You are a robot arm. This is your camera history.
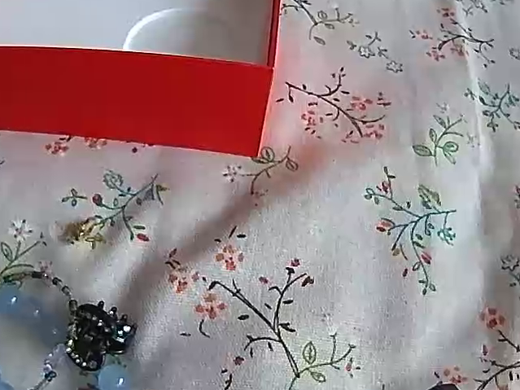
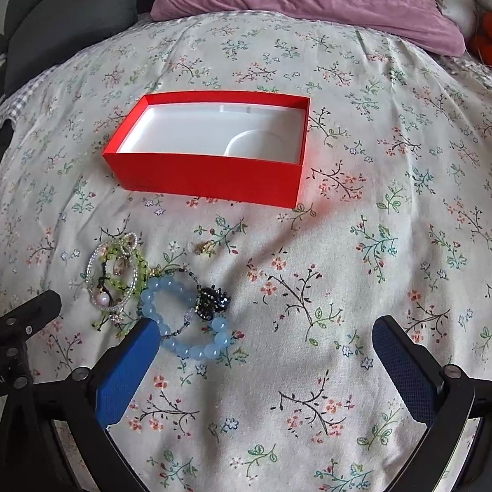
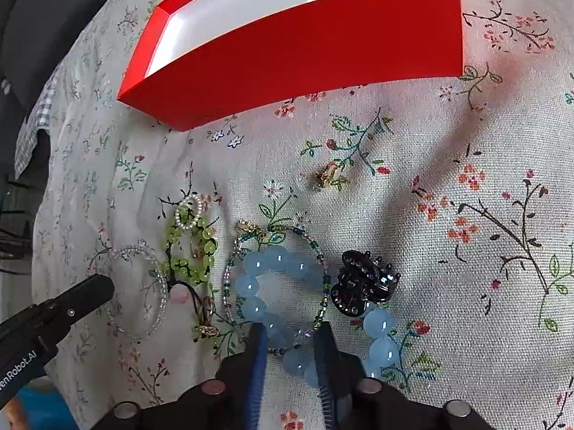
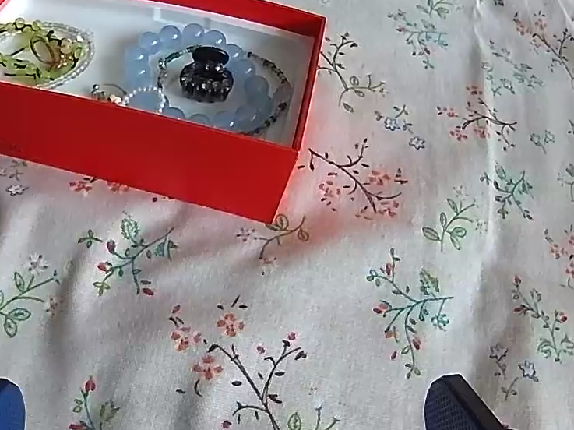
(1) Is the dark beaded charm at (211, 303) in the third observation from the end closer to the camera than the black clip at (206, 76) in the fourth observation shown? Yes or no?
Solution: yes
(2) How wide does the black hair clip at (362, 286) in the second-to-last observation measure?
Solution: 2.2 centimetres
